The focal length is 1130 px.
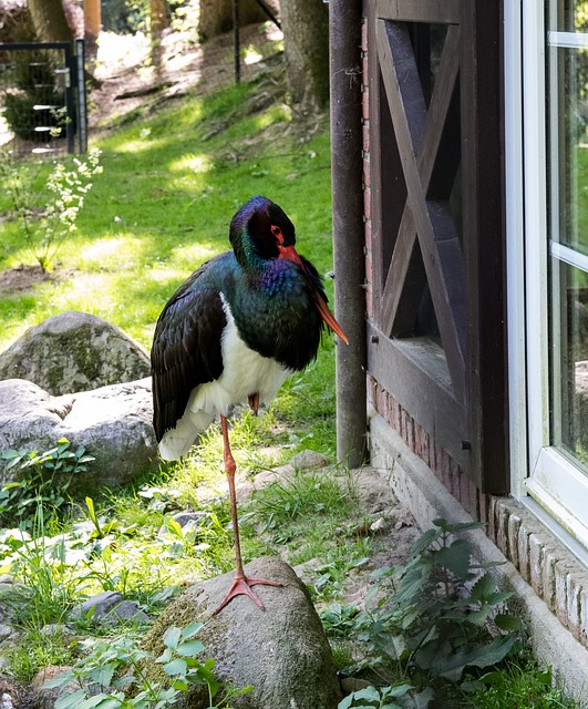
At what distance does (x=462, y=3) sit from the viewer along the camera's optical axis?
3.50 metres

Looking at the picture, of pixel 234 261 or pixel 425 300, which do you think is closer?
pixel 234 261

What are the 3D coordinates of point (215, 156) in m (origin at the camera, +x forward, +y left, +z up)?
(13.02, 0.91, 2.28)

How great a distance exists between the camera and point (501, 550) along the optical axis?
12.0 feet

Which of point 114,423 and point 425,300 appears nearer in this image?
point 425,300

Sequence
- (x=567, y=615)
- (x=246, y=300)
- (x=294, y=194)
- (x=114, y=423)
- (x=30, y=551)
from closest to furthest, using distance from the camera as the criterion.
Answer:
(x=567, y=615), (x=246, y=300), (x=30, y=551), (x=114, y=423), (x=294, y=194)

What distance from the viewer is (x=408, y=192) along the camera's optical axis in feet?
14.3

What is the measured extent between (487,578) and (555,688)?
0.40 m

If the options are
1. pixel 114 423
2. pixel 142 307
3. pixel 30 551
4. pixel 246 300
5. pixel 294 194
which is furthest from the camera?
pixel 294 194

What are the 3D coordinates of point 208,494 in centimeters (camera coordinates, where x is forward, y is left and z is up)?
(559, 42, -69)

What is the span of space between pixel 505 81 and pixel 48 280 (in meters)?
6.81

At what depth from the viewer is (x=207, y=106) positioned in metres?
14.9

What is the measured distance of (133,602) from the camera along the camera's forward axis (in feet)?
14.6

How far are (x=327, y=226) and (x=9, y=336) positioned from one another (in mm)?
2975

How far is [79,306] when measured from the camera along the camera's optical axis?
8.77 m

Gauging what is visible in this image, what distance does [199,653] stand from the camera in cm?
342

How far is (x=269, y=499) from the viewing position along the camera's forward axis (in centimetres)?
521

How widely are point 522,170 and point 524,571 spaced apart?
47.6 inches

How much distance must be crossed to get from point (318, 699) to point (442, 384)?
4.12ft

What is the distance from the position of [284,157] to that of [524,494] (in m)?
9.07

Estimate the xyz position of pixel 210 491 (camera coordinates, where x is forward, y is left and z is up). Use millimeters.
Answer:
(5629, 414, -681)

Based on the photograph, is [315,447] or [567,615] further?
[315,447]

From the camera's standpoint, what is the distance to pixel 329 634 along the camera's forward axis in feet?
12.8
